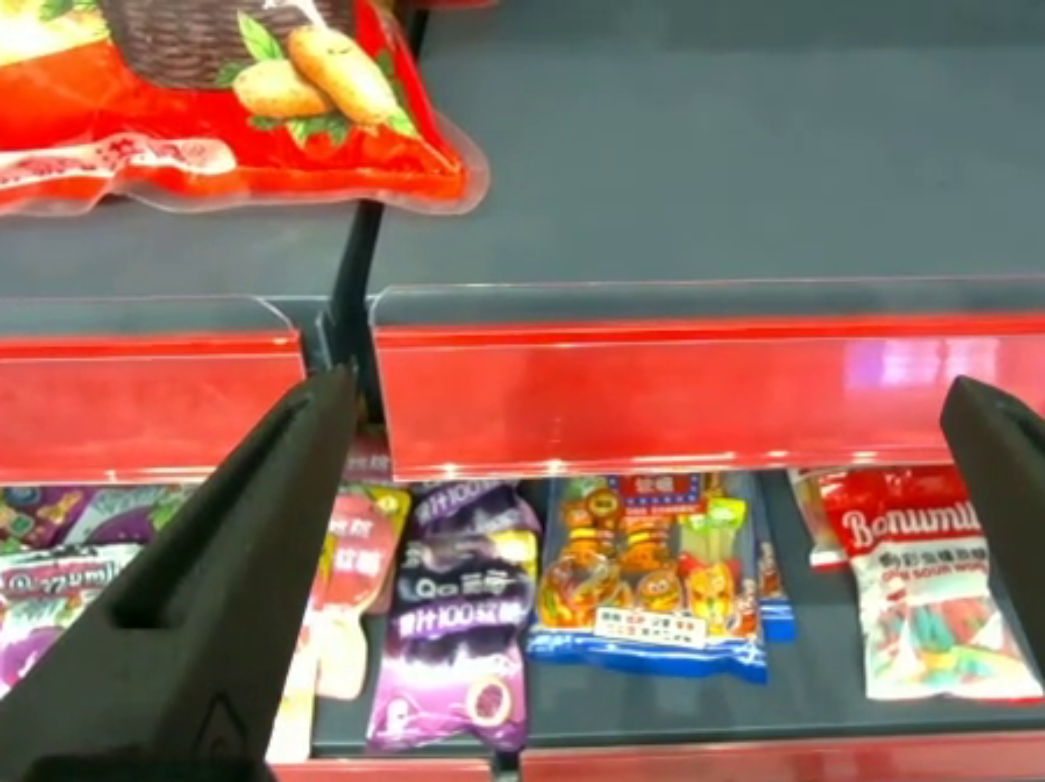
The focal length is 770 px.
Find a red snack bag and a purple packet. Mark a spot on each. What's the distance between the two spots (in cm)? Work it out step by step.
Red snack bag: at (133, 94), depth ≈ 19.4 cm
Purple packet: at (464, 620), depth ≈ 50.4 cm
Gap in the image plane ≈ 21.3 cm
Depth gap = 50.4 - 19.4 = 31.0 cm
Distance = √(gap in the image plane² + depth gap²) = √(21.3² + 31.0²) = 37.6 cm
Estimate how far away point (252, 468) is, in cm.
9.6
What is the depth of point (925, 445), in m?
0.189
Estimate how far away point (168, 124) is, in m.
0.191
